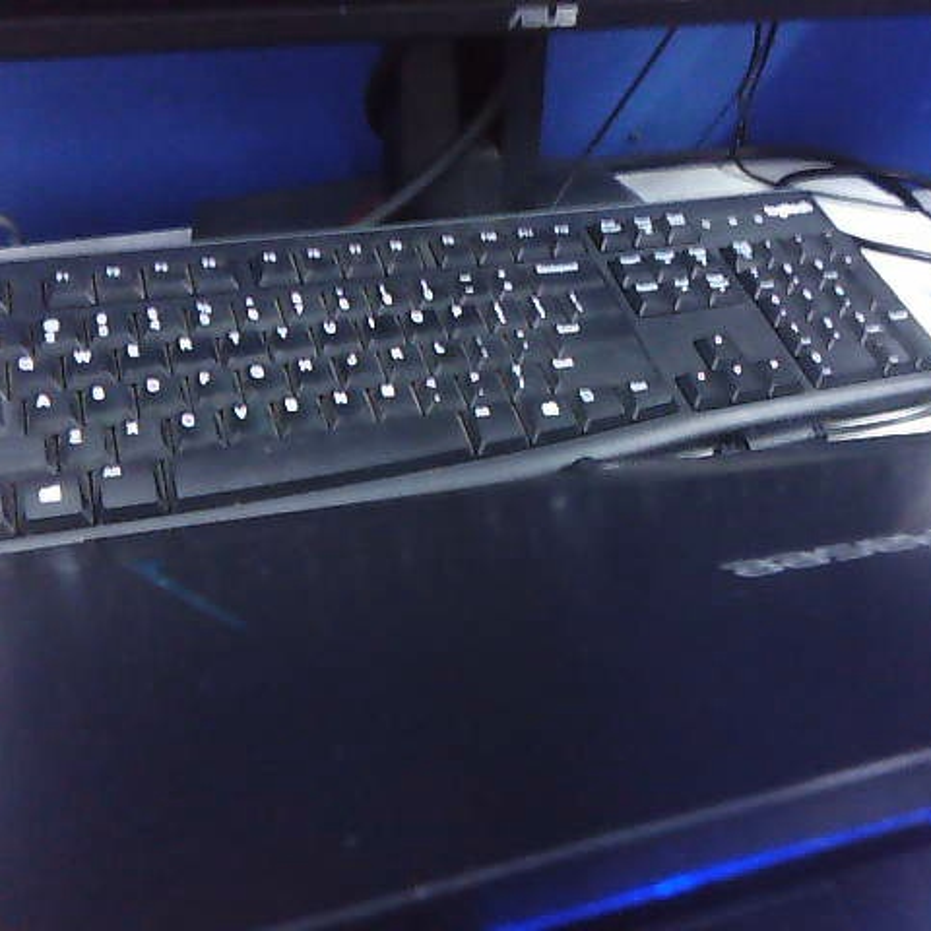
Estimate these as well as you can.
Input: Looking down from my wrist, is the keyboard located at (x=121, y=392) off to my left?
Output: Yes.
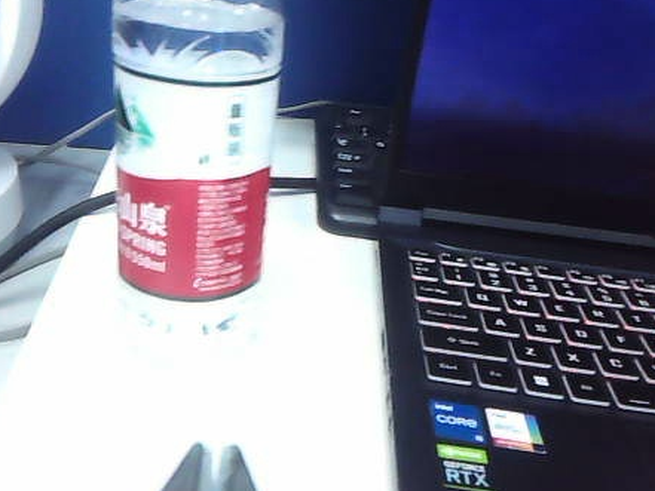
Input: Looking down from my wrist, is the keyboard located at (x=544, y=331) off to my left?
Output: No.
